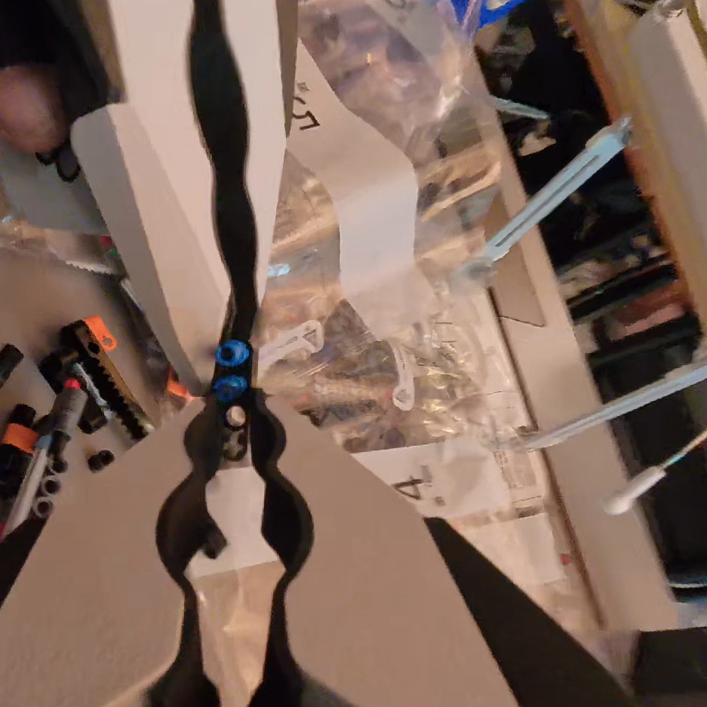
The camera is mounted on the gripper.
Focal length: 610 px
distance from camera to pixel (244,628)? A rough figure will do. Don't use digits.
Nine inches.
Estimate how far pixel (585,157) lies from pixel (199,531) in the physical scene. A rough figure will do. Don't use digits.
Fifteen inches.
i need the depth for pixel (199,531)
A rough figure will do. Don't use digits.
Four inches.
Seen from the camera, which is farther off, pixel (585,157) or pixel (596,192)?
Pixel (596,192).
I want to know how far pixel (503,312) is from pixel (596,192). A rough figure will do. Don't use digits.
Seventy-two inches.
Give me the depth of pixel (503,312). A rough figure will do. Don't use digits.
Twenty-two inches.
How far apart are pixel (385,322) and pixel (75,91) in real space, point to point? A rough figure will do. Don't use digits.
Seven inches.
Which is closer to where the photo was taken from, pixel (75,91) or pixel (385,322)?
Pixel (75,91).
